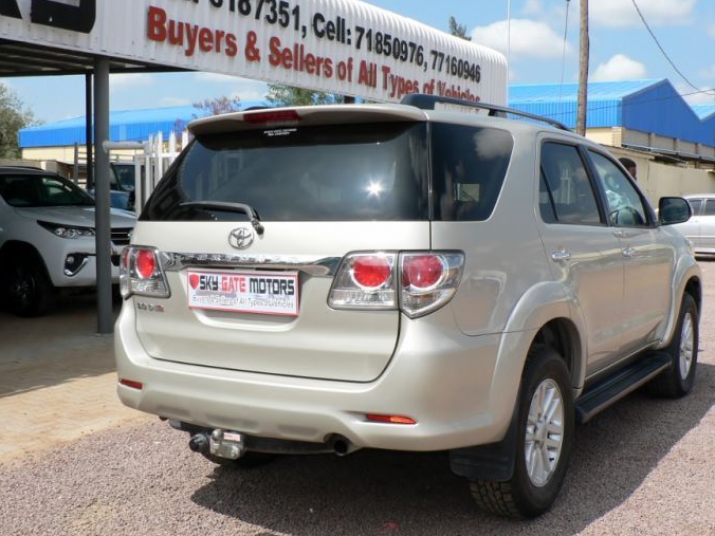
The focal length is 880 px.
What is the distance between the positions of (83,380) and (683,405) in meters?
4.69

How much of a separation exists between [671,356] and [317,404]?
358 centimetres

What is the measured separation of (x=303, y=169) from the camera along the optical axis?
12.5 ft

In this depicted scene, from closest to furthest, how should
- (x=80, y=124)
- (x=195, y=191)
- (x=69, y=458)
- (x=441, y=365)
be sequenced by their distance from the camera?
1. (x=441, y=365)
2. (x=195, y=191)
3. (x=69, y=458)
4. (x=80, y=124)

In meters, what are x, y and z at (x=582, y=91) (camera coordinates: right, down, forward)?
(5.62, -4.41, 21.89)

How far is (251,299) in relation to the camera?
3.73 m

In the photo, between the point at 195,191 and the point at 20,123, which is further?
the point at 20,123

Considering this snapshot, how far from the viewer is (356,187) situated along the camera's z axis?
11.9ft

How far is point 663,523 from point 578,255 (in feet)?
4.51

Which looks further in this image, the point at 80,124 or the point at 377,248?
the point at 80,124

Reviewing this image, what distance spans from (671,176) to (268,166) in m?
39.9

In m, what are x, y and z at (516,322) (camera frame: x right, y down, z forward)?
(0.69, 0.24, 3.76)

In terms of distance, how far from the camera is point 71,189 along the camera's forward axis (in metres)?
11.6

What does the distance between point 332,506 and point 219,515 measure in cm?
55

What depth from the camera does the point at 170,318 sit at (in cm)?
398

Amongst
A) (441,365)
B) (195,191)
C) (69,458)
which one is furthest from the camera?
(69,458)

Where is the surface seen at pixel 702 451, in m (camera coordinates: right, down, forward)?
(2.06, 1.10, 5.17)

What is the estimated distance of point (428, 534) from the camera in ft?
12.9

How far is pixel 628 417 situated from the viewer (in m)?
6.01

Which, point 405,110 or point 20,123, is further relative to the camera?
point 20,123

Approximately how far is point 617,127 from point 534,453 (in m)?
40.0

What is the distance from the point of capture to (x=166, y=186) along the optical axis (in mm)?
4257

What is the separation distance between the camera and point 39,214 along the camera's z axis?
10.3 m
